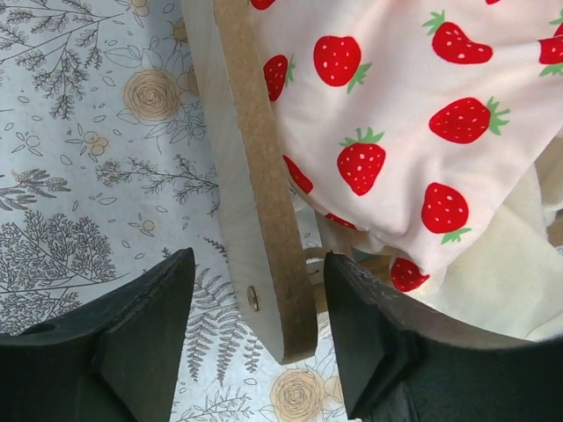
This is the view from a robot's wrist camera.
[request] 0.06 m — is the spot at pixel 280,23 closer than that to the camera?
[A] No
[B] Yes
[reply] A
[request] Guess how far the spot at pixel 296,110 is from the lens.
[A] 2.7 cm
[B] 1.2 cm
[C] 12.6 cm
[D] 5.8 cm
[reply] C
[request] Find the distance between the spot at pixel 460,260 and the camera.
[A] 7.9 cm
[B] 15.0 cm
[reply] B
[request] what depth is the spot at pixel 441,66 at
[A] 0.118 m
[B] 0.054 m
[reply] A
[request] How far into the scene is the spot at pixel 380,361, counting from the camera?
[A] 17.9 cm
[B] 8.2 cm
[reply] B
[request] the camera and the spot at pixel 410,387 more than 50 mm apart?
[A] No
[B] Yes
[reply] B
